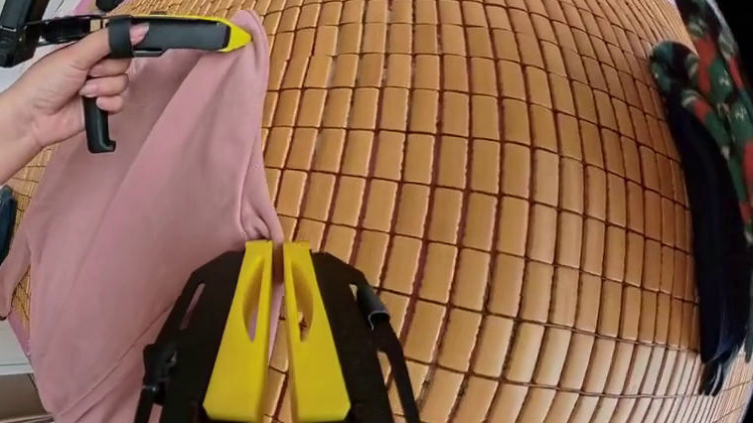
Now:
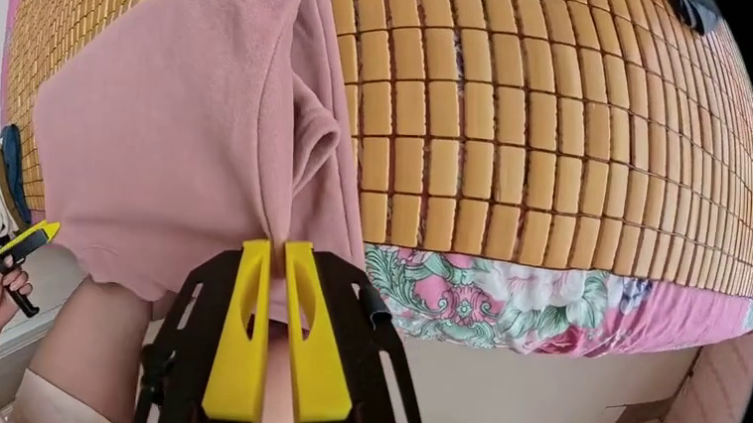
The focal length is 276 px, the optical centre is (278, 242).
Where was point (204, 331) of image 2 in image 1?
on the gripper
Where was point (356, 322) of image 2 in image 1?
on the gripper
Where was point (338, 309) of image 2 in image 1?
on the gripper
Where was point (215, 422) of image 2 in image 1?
on the gripper
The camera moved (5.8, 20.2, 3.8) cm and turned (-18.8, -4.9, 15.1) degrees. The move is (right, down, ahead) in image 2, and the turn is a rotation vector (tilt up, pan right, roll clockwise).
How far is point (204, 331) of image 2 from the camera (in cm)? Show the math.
Match in image 1: it moves with the camera, so can't triangulate
Estimated depth ≈ 7.7 cm
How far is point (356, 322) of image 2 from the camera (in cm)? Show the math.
Match in image 1: it moves with the camera, so can't triangulate
Estimated depth ≈ 8.0 cm
